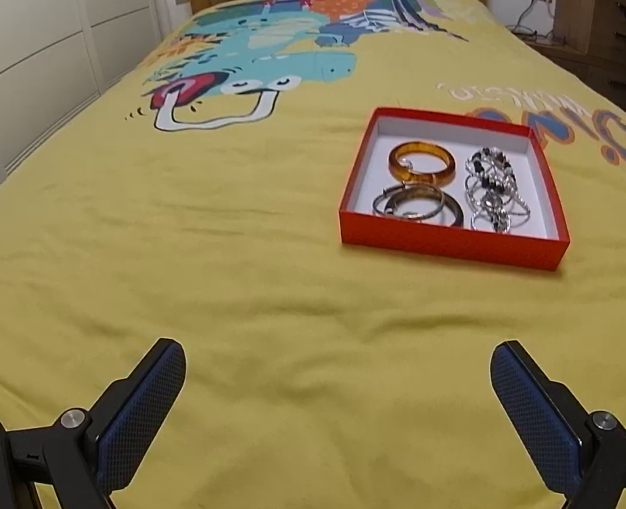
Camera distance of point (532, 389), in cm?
7.6 cm
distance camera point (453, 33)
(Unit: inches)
36.3 in
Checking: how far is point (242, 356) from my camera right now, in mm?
259 mm
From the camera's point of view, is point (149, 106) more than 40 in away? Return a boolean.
False
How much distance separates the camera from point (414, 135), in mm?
430 mm
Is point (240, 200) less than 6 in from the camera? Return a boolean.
False
